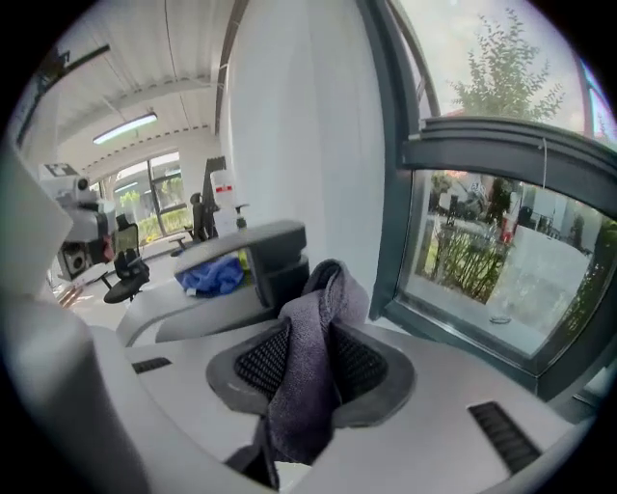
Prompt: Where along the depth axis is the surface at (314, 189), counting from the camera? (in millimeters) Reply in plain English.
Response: The surface at (314, 189) appears at a camera distance of 289 millimeters.

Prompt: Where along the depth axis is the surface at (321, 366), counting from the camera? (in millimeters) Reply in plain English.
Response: The surface at (321, 366) appears at a camera distance of 88 millimeters.

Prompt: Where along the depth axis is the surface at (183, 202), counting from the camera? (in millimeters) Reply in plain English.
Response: The surface at (183, 202) appears at a camera distance of 2849 millimeters.

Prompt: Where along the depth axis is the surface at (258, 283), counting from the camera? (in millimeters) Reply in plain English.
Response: The surface at (258, 283) appears at a camera distance of 104 millimeters.

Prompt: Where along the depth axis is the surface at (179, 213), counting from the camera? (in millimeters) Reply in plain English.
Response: The surface at (179, 213) appears at a camera distance of 2854 millimeters.

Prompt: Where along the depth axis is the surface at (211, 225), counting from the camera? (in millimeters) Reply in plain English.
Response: The surface at (211, 225) appears at a camera distance of 1924 millimeters.

